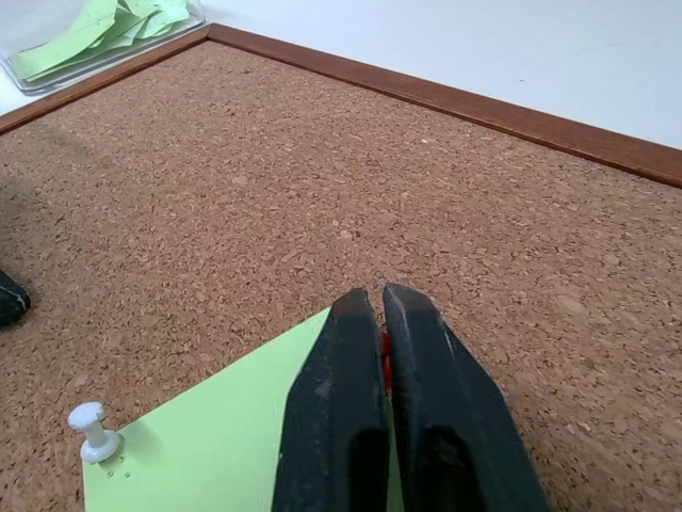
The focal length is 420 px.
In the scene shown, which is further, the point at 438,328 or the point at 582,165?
the point at 582,165

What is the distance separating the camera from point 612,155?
0.144 m

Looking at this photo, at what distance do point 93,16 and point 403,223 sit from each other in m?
0.310

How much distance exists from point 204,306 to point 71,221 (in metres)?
0.077

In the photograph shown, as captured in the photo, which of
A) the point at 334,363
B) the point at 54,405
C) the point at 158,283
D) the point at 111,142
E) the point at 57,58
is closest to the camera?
the point at 334,363

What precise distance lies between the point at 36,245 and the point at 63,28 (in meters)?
0.281

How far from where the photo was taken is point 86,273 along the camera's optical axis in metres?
0.138

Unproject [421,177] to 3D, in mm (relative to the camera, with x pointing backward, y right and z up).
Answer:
(-150, 31, 28)

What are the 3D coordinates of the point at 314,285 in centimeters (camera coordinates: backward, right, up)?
(-12.3, -0.6, -0.8)

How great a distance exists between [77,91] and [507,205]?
0.778 feet

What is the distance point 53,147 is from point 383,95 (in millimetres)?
159

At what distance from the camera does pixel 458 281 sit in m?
0.118

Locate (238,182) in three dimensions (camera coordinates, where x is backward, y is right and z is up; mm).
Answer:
(-162, -37, 28)

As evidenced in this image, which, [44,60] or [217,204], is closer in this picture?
[217,204]

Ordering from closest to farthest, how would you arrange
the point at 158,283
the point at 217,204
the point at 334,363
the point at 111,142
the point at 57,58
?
the point at 334,363, the point at 158,283, the point at 217,204, the point at 111,142, the point at 57,58

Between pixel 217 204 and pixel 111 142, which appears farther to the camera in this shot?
pixel 111 142

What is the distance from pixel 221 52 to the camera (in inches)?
9.97

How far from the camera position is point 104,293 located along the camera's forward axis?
0.131m

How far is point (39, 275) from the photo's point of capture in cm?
14.1

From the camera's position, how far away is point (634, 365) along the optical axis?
0.096 m

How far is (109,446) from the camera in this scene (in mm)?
94

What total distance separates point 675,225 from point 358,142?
0.358 feet

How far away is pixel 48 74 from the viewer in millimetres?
284
